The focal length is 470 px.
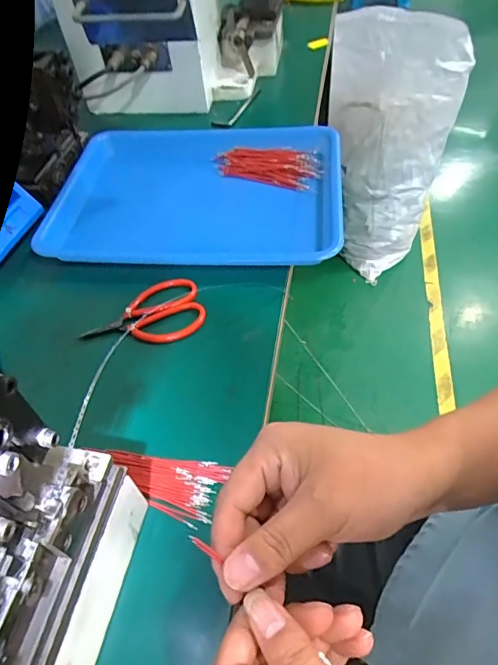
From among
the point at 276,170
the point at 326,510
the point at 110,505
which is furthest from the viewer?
the point at 276,170

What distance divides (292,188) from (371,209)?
834 millimetres

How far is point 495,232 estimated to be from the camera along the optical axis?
5.312 feet

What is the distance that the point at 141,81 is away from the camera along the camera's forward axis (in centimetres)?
67.5

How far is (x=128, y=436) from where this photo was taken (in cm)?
38.0

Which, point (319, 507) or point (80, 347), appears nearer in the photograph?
point (319, 507)

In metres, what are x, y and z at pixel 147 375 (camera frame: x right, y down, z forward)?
(-0.090, 0.038, 0.417)

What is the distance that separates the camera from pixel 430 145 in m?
1.182

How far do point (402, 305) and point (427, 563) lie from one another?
1.102m

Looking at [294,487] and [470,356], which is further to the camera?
[470,356]

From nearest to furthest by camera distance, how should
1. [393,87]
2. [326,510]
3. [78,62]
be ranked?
[326,510], [78,62], [393,87]

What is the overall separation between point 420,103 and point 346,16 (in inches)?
10.83

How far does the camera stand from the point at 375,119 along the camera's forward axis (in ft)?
3.696

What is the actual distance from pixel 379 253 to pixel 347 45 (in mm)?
588

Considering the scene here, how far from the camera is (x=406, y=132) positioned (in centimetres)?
114.2

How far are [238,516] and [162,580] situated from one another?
118mm

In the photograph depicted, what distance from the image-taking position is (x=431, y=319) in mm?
1364

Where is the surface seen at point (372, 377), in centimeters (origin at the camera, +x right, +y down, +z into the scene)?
(33.4, 12.2, 126.9)

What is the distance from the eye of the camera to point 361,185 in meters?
1.277

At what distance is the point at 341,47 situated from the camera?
3.540ft

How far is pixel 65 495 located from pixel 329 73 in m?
1.199

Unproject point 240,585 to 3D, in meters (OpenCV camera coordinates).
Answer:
(-0.004, 0.122, 0.226)

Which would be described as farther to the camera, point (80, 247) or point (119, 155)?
point (119, 155)
